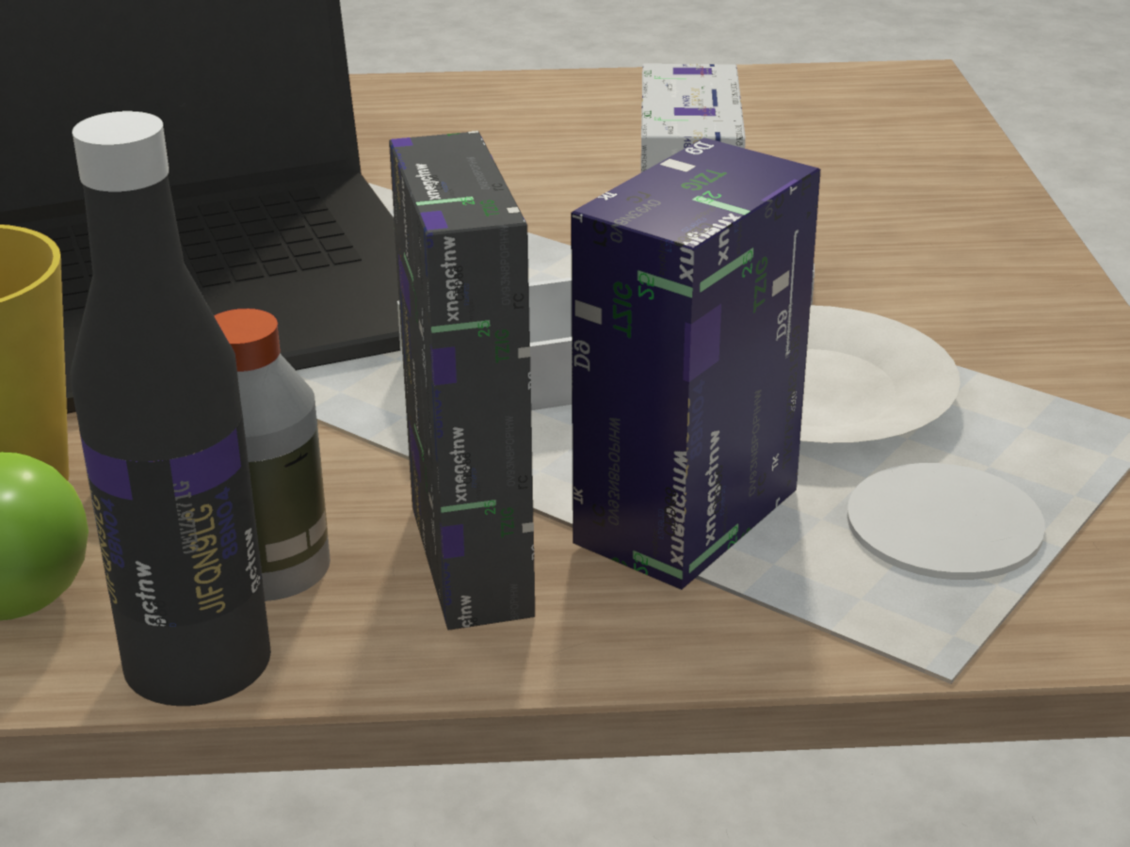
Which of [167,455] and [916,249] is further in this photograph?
[916,249]

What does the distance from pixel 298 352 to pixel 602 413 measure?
0.238 m

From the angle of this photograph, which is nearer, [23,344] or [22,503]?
[22,503]

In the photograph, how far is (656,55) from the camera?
10.222 feet

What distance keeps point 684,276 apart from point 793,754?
0.954 m

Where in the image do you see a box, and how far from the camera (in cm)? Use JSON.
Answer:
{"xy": [466, 374], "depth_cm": 66.1}

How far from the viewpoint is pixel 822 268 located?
1012mm

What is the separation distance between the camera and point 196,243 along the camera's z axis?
1.012 meters

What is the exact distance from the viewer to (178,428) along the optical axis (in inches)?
24.37

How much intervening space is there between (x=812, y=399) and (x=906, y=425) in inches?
2.29

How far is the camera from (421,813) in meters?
1.478

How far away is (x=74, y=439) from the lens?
0.855 meters

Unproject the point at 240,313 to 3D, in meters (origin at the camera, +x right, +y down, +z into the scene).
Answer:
(-0.134, -0.045, 0.711)

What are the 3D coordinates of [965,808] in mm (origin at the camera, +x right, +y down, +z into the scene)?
(343, 330, 1478)

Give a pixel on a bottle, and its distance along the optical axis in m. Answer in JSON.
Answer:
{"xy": [163, 436], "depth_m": 0.618}

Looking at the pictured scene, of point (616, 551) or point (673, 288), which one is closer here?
point (673, 288)

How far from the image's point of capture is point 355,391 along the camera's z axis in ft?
2.915

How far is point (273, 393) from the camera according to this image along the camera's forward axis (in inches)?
27.64

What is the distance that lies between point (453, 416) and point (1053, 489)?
1.004ft
